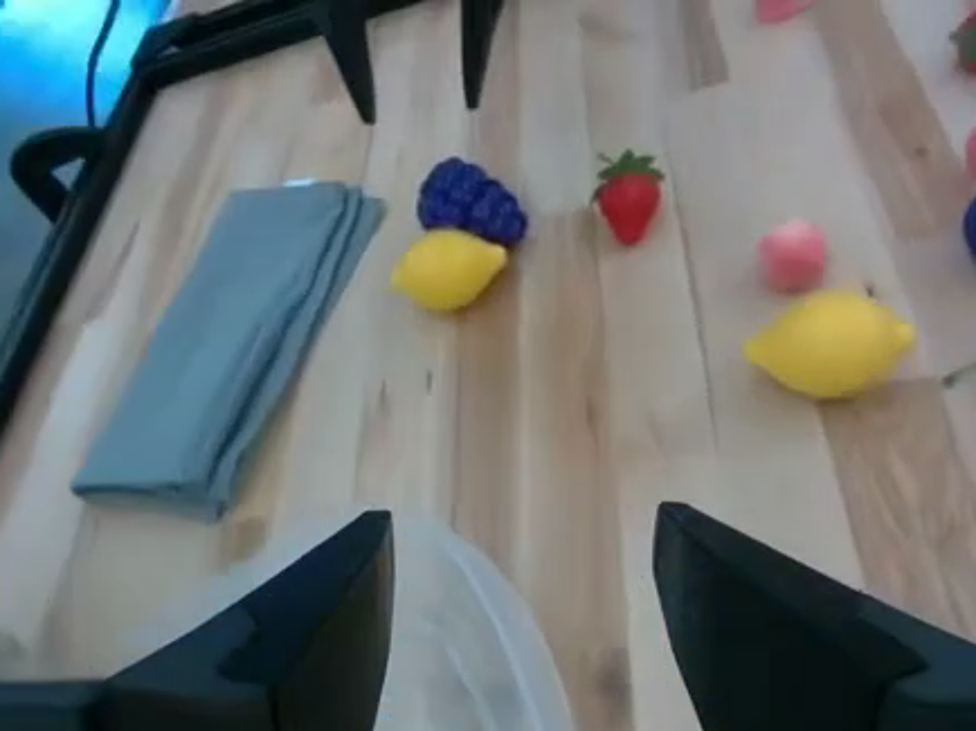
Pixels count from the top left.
In standard image coordinates, is the x value of the yellow fruit near x=837, y=338 greater than half the image width? -> Yes
Suppose a straight sweep across the picture passes the red strawberry near x=628, y=194 and then the yellow fruit near x=837, y=338. Does it end on the left or right side? -> Right
If the photo were rotated 360 degrees, which side would the grey-blue cloth near x=268, y=280 end up on, right or left? -> Left
Viewed upside down, would the yellow fruit near x=837, y=338 look lower in the photo than the red strawberry near x=628, y=194? -> No
